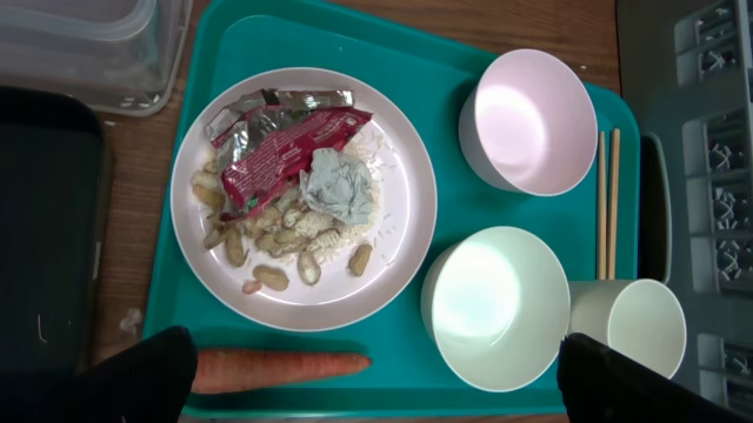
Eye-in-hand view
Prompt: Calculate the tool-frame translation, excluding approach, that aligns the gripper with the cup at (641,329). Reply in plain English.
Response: The sideways and vertical offset from the gripper's axis to the cup at (641,329) is 20.8 centimeters right and 14.1 centimeters down.

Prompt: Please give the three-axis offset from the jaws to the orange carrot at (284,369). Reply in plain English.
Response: About 6.1 centimeters left, 13.3 centimeters down and 11.0 centimeters forward.

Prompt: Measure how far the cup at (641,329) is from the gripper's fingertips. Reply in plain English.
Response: 29.6 centimeters in a straight line.

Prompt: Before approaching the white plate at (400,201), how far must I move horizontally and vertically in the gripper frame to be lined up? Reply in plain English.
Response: The alignment correction needed for the white plate at (400,201) in the gripper frame is 1.9 centimeters right and 5.4 centimeters down.

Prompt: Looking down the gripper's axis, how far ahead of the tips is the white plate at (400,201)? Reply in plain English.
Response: Looks like 20.6 centimeters.

